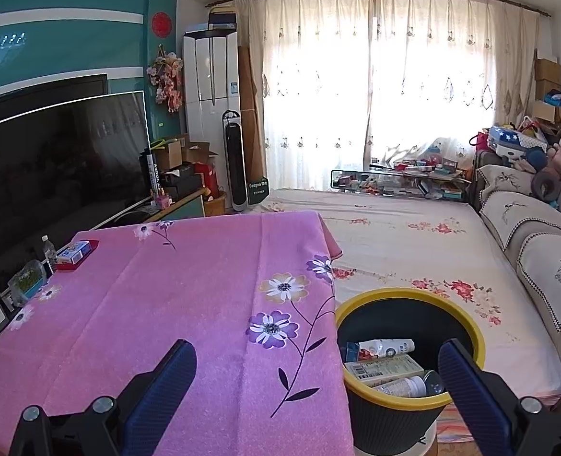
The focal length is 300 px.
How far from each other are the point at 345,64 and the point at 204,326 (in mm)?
2810

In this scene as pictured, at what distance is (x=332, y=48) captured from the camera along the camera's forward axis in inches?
96.29

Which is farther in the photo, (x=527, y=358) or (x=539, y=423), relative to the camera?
(x=527, y=358)

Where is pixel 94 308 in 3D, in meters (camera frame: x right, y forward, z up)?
(-0.312, 0.405, -0.120)

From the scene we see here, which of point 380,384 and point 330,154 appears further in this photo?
point 330,154

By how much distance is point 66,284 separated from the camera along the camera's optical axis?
0.478 meters

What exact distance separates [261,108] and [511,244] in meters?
2.546

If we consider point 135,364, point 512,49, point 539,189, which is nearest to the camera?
point 135,364

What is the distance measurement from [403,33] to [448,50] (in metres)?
0.450

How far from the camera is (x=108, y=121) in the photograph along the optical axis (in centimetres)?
167.4

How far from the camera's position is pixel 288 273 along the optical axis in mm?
455

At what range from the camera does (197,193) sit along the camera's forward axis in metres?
2.305

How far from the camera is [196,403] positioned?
0.250 m

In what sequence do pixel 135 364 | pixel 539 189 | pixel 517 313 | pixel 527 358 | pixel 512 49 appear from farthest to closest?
pixel 512 49 > pixel 539 189 > pixel 517 313 > pixel 527 358 > pixel 135 364

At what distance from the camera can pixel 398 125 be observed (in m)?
2.565

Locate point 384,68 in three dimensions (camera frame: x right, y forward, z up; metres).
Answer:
(0.924, 2.379, 1.539)

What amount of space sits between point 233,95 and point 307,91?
28.13 inches

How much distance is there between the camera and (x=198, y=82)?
2.407 meters

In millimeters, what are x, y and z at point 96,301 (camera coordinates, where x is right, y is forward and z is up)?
(-318, 421, -114)

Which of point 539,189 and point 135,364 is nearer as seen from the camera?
point 135,364

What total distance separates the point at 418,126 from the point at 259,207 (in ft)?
5.531

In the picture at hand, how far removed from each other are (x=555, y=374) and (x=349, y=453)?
1033mm

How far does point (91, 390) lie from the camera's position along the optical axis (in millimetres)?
256
